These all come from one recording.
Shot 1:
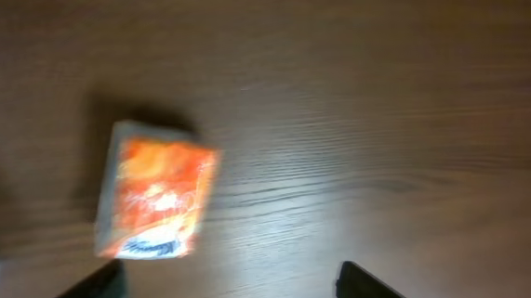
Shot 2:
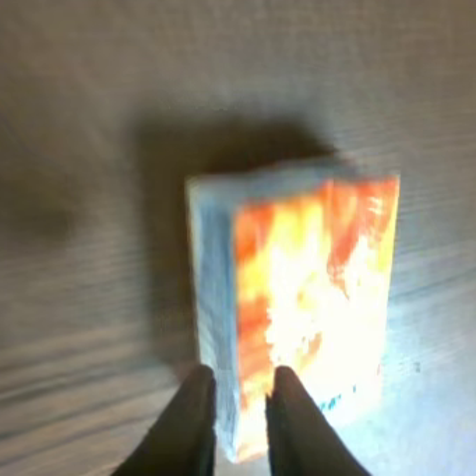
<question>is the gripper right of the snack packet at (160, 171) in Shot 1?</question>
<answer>yep</answer>
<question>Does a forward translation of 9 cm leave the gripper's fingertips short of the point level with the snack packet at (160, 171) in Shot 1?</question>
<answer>nope</answer>
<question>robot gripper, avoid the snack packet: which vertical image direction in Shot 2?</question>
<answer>down</answer>
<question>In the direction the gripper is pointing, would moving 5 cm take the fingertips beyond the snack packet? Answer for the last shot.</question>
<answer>yep</answer>
